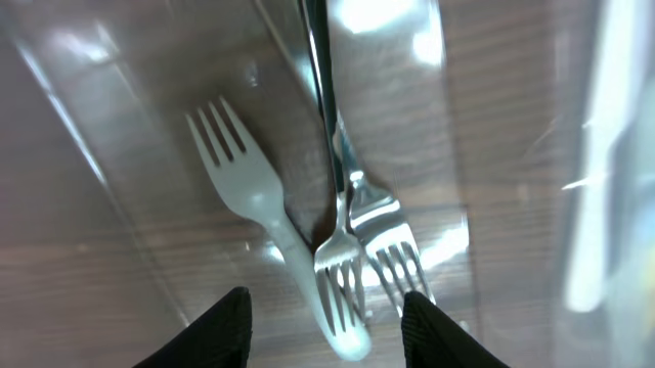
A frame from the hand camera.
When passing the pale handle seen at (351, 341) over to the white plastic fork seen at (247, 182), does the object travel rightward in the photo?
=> no
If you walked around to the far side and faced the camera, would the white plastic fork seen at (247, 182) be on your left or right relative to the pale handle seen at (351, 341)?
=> right
